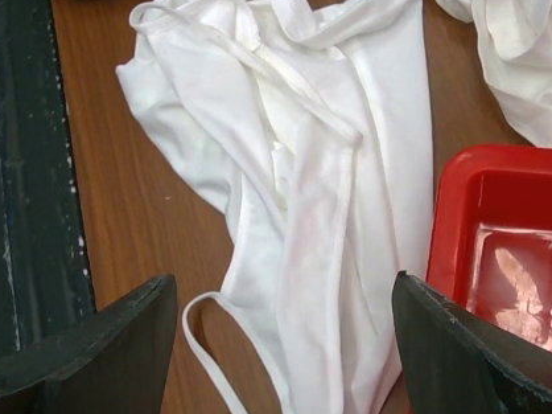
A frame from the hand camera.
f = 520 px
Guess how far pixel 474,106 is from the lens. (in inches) 12.5 in
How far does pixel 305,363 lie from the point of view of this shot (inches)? 11.0 in
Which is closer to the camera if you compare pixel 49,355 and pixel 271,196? pixel 49,355
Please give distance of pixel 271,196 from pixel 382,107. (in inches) 3.6 in
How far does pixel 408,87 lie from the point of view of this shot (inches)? 12.9 in
